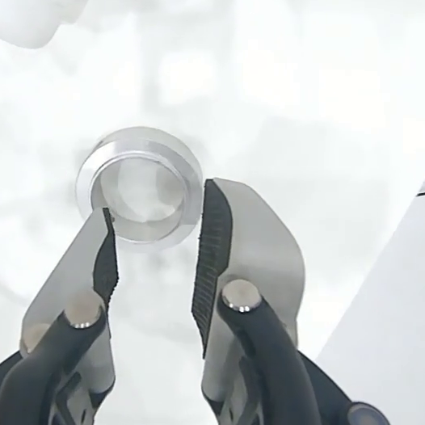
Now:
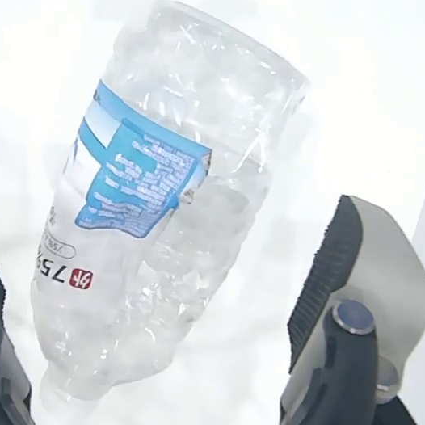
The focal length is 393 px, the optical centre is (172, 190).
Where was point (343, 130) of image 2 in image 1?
out of view
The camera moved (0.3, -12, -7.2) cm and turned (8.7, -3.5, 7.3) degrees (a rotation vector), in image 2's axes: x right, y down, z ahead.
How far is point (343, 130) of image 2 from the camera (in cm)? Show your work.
Same point in image 1: out of view, so can't triangulate
Estimated depth ≈ 16.1 cm
